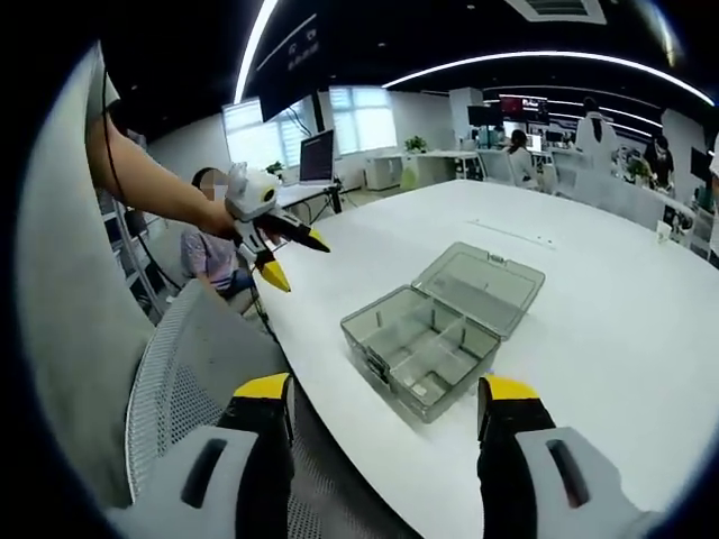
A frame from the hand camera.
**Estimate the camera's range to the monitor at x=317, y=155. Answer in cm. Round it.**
93

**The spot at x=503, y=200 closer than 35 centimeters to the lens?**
No.

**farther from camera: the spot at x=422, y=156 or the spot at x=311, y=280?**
spot at x=422, y=156

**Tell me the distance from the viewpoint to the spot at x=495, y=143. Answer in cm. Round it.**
315

